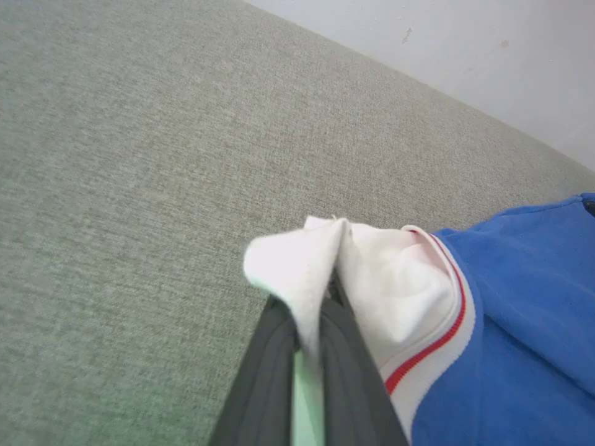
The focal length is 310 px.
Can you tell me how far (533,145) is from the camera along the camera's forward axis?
11.80 inches

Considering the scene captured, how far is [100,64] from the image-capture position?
17.0cm

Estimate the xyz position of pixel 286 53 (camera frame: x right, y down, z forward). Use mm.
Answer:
(-9, -136, 243)

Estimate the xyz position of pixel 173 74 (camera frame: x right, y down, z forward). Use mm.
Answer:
(-72, -87, 182)

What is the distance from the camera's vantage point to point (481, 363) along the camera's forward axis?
0.426 feet

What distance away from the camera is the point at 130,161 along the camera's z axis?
14.1 cm

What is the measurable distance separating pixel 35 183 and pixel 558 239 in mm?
292

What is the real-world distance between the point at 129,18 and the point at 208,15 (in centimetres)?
6.1

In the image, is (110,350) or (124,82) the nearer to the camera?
(110,350)

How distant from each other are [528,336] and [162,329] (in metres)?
0.16

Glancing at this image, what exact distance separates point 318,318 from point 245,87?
168 millimetres

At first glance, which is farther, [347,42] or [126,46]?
[347,42]

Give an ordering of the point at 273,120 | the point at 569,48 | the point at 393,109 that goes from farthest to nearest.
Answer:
the point at 569,48
the point at 393,109
the point at 273,120

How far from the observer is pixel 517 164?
257 mm

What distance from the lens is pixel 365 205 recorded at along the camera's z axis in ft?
0.55

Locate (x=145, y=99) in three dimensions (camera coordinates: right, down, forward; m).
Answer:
(-0.080, -0.065, 0.164)

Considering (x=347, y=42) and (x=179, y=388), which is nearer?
(x=179, y=388)

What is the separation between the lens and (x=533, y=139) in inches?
12.29

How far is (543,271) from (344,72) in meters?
0.20

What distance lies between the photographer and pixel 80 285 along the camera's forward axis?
0.11 meters

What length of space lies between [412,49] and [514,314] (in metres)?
0.41

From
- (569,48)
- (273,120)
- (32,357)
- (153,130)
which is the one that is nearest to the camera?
(32,357)

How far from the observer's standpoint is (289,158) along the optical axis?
0.558 ft
